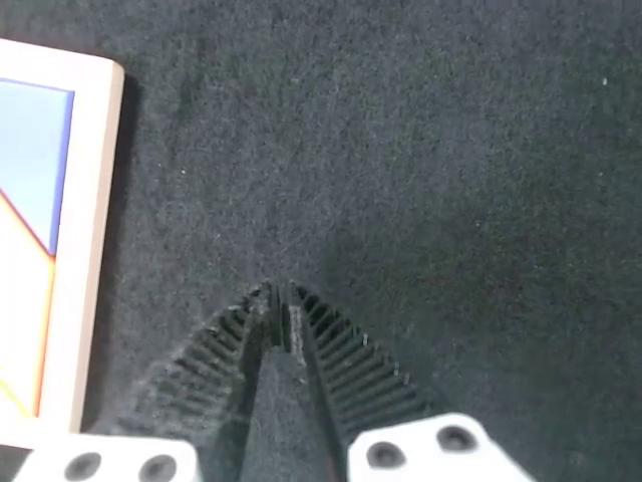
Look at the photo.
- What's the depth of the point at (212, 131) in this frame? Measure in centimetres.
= 14.2
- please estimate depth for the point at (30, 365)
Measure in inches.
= 5.3
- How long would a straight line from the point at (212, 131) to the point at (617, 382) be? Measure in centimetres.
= 15.5
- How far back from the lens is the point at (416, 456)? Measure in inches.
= 2.9
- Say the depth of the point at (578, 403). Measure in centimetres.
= 15.1
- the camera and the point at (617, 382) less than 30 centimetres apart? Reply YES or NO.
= YES
